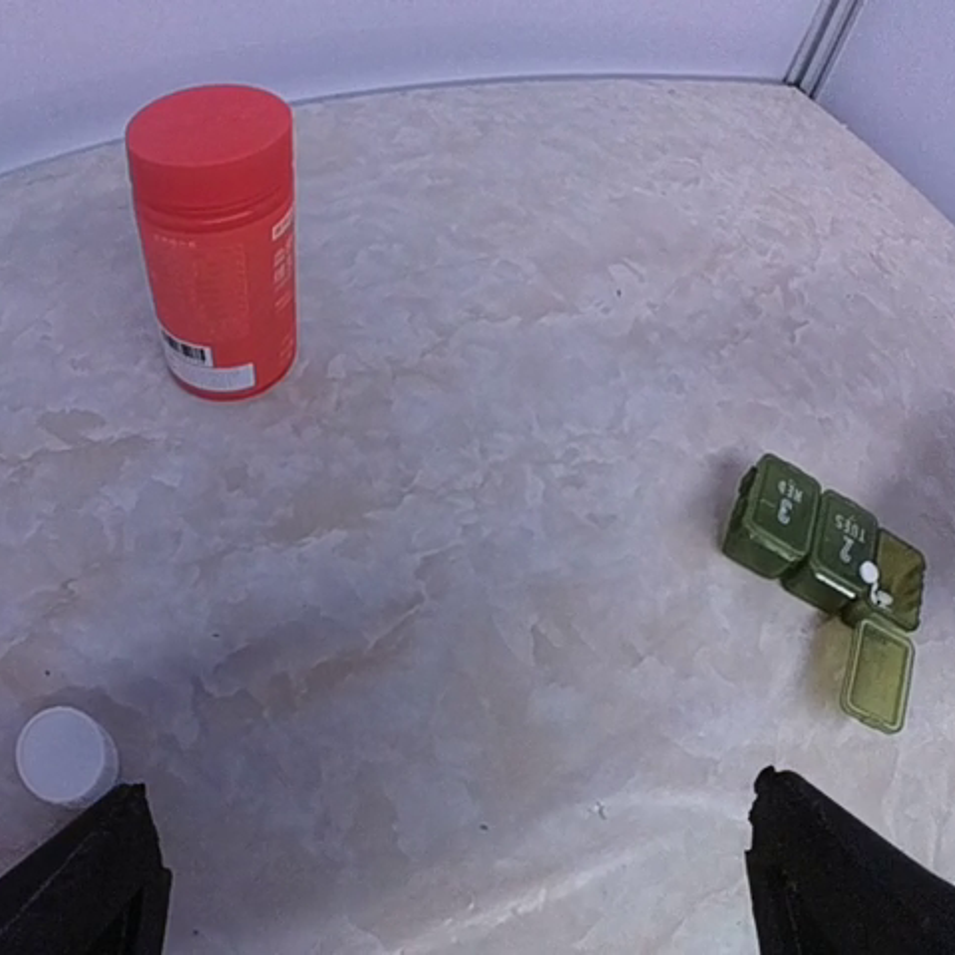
Would a person carrying the white cap at (x=66, y=755) over to the red lid have to move it toward the right or the left side of the photo?
Options: right | left
=> right
Considering only the vertical axis of the image, is the white cap at (x=66, y=755) down or up from the red lid?
Options: down | up
=> down
